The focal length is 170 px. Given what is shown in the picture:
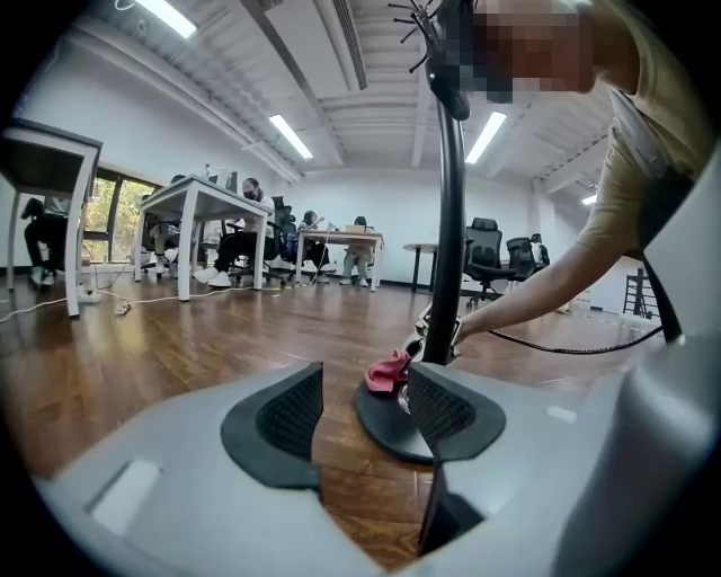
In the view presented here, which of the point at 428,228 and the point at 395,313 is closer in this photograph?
the point at 395,313

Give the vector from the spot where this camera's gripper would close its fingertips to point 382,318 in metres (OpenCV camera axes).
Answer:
(0.110, 0.139, 0.874)

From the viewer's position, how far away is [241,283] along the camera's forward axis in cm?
160.1

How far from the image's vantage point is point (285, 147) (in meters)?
2.711

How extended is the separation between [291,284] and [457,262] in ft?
6.573

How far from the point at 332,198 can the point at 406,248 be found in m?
2.033

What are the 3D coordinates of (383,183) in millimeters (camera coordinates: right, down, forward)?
(445, -2156, 3244)

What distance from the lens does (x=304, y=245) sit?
2.411 m

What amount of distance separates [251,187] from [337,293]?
4.792 ft

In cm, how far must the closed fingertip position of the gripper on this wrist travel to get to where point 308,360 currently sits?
42.4

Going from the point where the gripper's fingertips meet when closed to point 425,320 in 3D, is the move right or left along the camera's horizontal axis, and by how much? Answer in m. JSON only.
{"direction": "right", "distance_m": 0.151}

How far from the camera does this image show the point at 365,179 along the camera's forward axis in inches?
130.32

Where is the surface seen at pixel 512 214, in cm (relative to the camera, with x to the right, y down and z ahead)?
(320.0, -152.1, 278.6)

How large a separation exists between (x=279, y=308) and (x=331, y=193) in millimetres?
3347

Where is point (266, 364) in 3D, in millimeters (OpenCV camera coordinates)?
(-260, 215, 402)

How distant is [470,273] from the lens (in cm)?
169.3

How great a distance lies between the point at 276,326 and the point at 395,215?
3.216 meters

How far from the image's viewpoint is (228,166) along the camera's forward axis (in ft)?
7.908

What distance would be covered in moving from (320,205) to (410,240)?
2115 millimetres

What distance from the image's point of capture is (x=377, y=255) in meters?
2.112

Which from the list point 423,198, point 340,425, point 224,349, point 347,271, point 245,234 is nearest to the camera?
point 340,425

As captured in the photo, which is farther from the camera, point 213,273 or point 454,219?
point 213,273

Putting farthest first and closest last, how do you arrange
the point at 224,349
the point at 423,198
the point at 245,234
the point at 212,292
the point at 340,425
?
the point at 423,198 > the point at 245,234 > the point at 212,292 > the point at 224,349 > the point at 340,425

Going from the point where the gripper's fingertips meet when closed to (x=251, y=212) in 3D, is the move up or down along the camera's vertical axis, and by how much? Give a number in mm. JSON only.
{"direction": "up", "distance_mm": 657}

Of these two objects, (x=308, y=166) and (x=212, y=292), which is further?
(x=308, y=166)

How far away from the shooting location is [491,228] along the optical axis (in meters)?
1.818

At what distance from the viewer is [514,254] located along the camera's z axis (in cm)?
189.7
